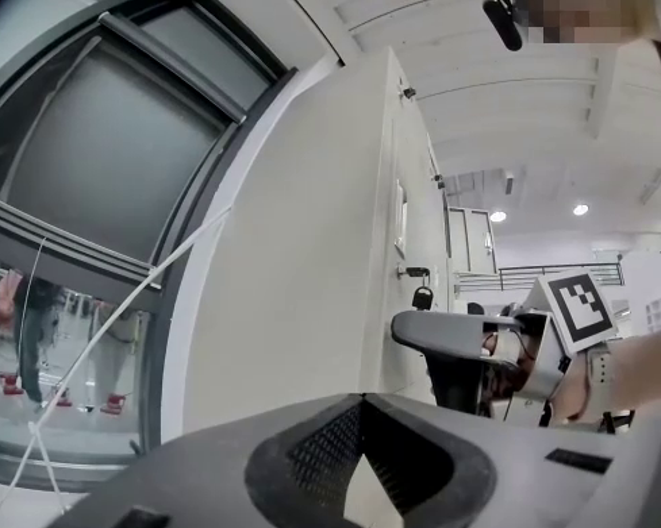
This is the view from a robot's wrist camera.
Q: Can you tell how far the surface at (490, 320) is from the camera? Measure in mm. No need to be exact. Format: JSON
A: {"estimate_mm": 113}
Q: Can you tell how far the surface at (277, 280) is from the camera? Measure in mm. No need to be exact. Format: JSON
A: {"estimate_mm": 264}
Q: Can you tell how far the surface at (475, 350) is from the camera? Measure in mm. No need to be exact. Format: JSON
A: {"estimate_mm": 110}
